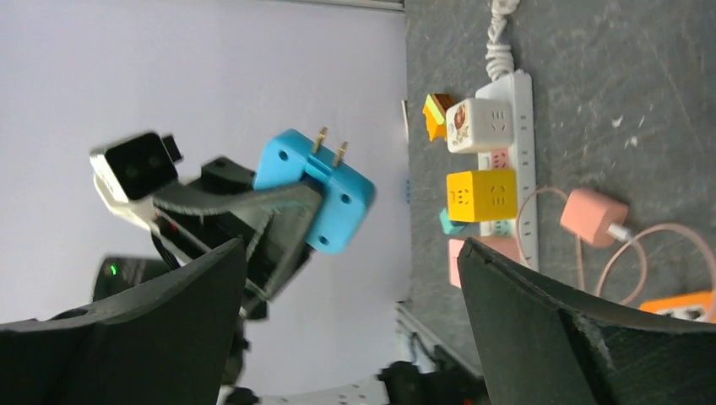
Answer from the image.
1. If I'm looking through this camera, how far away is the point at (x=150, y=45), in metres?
Somewhere near 0.746 metres.
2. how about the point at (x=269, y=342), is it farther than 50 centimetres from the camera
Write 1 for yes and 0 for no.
1
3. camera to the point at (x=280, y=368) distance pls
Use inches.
Maybe 33.7 inches.
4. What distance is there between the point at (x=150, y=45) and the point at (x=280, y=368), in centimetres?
About 76.4 centimetres apart.
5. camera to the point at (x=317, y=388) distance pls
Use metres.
0.882 metres from the camera.
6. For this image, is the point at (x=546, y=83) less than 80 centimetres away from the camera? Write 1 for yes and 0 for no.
1
